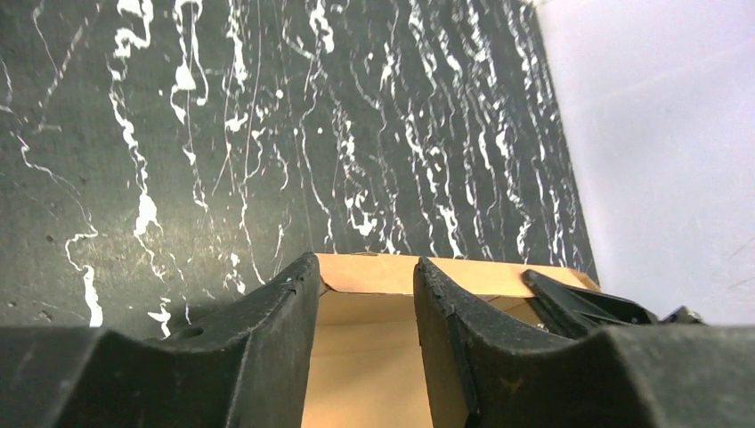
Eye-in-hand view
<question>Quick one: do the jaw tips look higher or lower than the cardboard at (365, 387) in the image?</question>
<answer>The jaw tips are higher in the image.</answer>
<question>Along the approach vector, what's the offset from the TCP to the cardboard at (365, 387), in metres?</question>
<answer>Still 0.019 metres.</answer>
